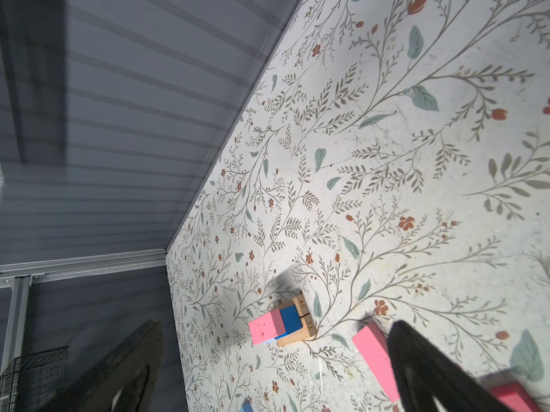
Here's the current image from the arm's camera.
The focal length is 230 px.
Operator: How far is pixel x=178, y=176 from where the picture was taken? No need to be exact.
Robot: 61 cm, roughly.
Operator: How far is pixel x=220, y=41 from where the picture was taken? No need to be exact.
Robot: 38 cm, roughly.
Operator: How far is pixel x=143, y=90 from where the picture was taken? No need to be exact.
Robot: 40 cm, roughly.
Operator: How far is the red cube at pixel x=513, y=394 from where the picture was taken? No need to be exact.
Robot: 16 cm, roughly.
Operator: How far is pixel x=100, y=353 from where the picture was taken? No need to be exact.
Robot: 68 cm, roughly.
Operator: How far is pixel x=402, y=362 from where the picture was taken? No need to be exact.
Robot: 9 cm, roughly.
